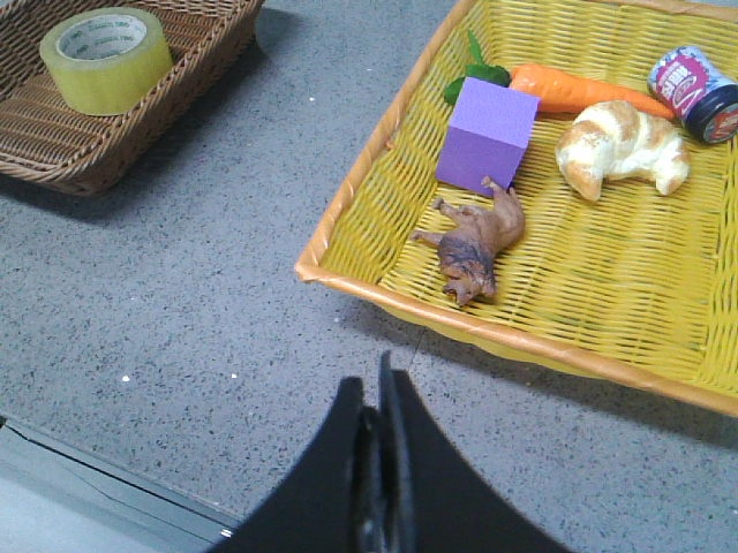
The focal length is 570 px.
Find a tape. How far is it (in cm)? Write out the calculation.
Location: (98, 75)
Edges: (57, 85), (163, 32)
Size in the image = √((163 − 57)² + (85 − 32)²) = 119 px
Real size ≈ 10.7 cm
Depth = focal length × real size ÷ size in the image = 570 × 10.7 ÷ 119 = 51.3 cm
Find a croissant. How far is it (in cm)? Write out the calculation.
Location: (614, 143)
Edges: (556, 155), (683, 143)
Size in the image = √((683 − 556)² + (155 − 143)²) = 128 px
Real size ≈ 9.4 cm
Depth = focal length × real size ÷ size in the image = 570 × 9.4 ÷ 128 = 41.9 cm
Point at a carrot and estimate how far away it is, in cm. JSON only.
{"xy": [565, 92], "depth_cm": 48.5}
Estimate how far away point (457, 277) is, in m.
0.380
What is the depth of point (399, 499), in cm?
7.4
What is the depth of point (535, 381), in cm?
36.9
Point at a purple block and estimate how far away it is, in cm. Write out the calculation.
Location: (492, 115)
Edges: (472, 190), (502, 86)
Size in the image = √((502 − 472)² + (190 − 86)²) = 108 px
Real size ≈ 8.2 cm
Depth = focal length × real size ÷ size in the image = 570 × 8.2 ÷ 108 = 43.3 cm
